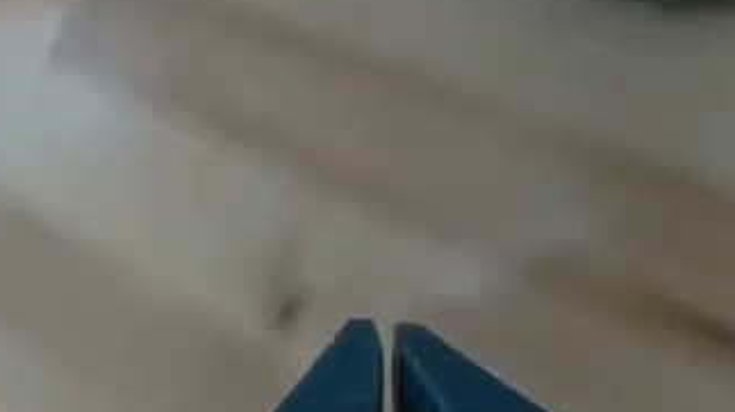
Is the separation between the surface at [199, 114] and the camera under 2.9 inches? no
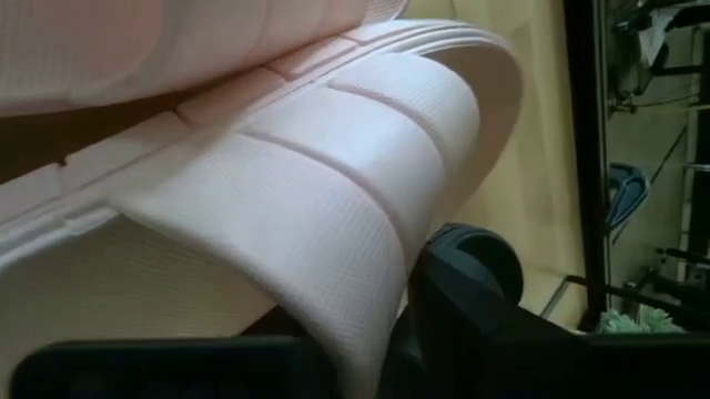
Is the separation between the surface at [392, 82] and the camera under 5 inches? yes
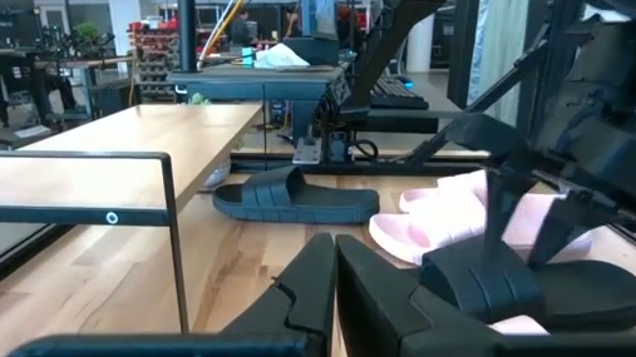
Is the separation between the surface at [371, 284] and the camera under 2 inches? no
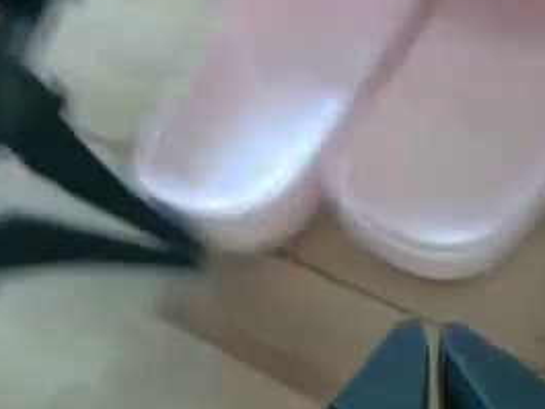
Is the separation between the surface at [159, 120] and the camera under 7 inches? no
